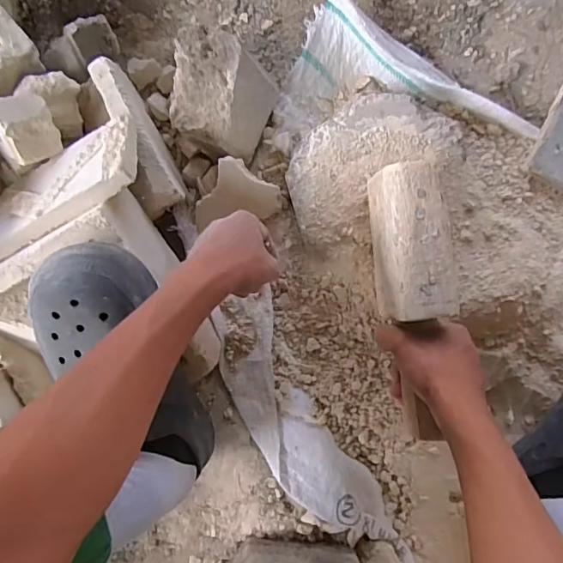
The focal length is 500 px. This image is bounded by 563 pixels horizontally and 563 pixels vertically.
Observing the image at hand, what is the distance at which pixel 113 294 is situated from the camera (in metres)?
0.408

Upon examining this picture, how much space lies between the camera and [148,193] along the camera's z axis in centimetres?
52.5

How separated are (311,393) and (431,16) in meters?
0.465

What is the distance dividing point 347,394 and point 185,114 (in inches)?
13.96

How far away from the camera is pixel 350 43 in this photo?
1.910ft

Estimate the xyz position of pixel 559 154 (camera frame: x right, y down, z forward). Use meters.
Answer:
(0.303, -0.139, 0.545)

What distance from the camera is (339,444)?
22.22 inches

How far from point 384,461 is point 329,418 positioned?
0.266 ft

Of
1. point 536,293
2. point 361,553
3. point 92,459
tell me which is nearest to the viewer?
point 92,459

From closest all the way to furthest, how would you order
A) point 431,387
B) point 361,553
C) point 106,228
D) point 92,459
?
point 92,459 < point 431,387 < point 106,228 < point 361,553

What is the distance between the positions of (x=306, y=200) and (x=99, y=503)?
0.360 meters

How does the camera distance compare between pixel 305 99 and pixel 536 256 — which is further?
pixel 305 99

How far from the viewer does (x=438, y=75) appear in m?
0.566

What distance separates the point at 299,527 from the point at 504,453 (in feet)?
0.892

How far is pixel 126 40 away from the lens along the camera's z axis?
2.083ft

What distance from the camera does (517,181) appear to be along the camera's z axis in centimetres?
55.0

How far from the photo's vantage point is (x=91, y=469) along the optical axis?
277mm

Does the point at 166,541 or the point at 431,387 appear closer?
the point at 431,387

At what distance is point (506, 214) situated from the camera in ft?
1.747

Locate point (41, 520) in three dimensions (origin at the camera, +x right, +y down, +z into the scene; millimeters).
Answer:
(-119, 118, 248)

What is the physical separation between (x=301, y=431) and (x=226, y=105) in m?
0.364

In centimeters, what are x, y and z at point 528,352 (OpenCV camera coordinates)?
(25.6, 7.4, 52.0)
